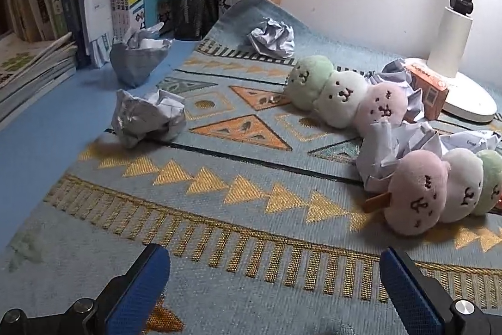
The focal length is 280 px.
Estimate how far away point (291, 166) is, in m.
0.204
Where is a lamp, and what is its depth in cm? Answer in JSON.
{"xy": [468, 100], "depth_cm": 29.3}
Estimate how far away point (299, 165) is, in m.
0.205
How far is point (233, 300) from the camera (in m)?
0.129
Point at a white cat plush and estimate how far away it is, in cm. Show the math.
Position in the image: (338, 102)
Endpoints: (323, 87), (358, 107)
Span in pixels = sqrt((358 - 323)^2 + (107 - 87)^2) = 40 px
Real span ≈ 3.4 cm
Depth = focal length * real span / span in pixels = 280 * 3.4 / 40 = 23.8 cm
